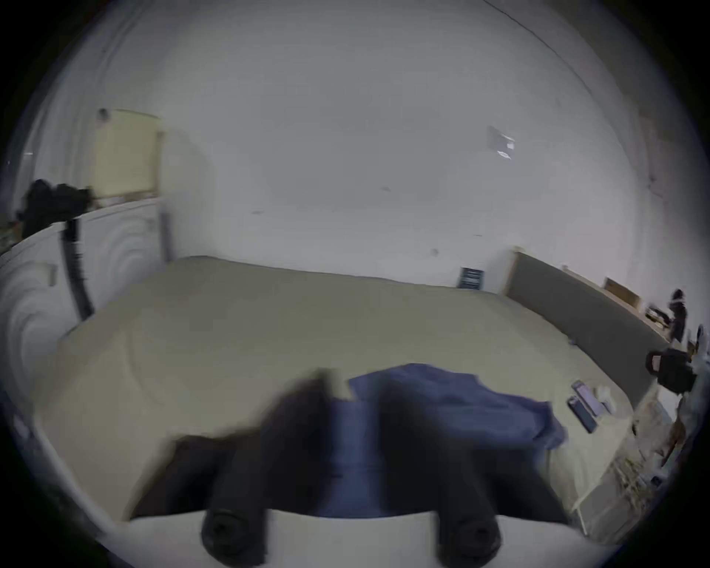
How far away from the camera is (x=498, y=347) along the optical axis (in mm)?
612

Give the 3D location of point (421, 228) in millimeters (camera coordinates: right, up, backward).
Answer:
(361, 306, -1083)

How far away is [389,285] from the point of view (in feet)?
3.436

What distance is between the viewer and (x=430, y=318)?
2.503 feet

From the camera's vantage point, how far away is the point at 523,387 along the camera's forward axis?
16.95 inches

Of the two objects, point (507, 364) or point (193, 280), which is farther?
point (193, 280)

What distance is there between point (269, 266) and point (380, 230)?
24.47 inches

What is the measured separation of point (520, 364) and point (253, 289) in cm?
100.0

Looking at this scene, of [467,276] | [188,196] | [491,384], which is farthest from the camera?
[467,276]

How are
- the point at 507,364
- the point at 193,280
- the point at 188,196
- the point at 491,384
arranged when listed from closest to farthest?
the point at 491,384 → the point at 507,364 → the point at 193,280 → the point at 188,196

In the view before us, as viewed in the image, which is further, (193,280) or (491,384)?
(193,280)

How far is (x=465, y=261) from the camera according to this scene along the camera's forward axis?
1185 millimetres

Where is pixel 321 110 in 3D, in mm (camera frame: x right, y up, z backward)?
(-169, 857, -789)

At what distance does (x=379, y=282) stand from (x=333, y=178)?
1.873 ft

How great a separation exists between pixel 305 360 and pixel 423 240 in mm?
916

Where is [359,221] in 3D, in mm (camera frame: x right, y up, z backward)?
(19, 322, -1039)

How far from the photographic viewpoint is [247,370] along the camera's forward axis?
392 mm

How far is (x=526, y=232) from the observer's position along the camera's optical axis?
1.145 meters

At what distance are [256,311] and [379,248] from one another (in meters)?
0.715

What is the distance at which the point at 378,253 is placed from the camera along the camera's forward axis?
43.78 inches

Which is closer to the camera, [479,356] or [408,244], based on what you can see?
[479,356]

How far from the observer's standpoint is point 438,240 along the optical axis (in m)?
1.118

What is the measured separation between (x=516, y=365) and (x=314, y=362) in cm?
62.8
